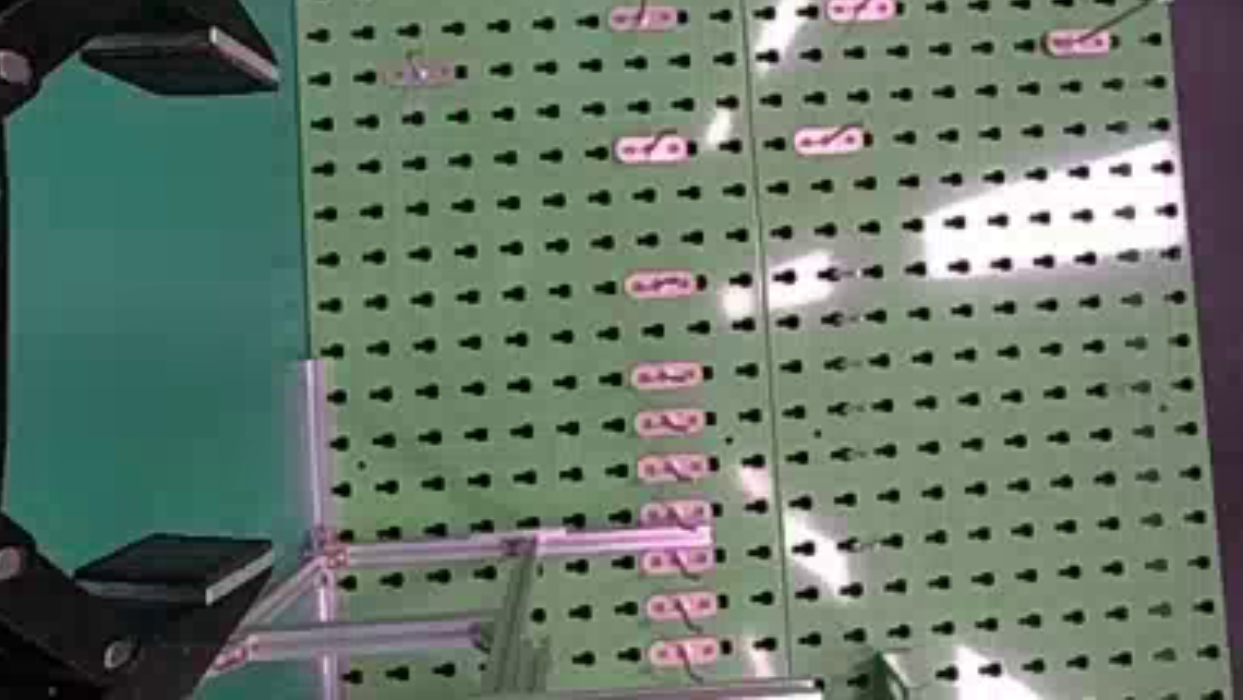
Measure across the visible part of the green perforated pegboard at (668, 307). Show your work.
Real span ≈ 97.1 cm
Edges: (318, 307), (1192, 307)
Apparent span = 1192 - 318 = 874 px
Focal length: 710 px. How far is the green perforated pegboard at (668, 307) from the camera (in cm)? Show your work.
Distance = focal length × real span / apparent span = 710 × 97.1 / 874 = 78.9 cm
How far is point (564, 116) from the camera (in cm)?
76.1
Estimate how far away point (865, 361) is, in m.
0.769
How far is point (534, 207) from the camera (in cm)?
75.7
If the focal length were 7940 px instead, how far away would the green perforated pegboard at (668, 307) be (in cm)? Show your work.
Distance = focal length × real span / apparent span = 7940 × 97.1 / 874 = 882.1 cm
